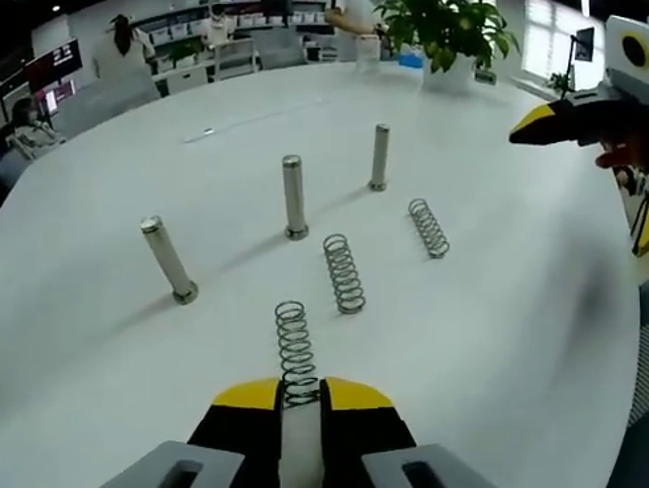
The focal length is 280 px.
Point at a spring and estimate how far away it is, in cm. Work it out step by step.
Location: (297, 348)
Edge pixels: (279, 355), (312, 353)
Size in the image = sqrt((312 - 279)^2 + (355 - 353)^2) = 33 px
Real size: about 1.7 cm
Distance = focal length * real size / size in the image = 280 * 1.7 / 33 = 14.4 cm
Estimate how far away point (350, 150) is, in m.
0.302
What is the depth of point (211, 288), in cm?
16.7
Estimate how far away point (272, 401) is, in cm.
8.4
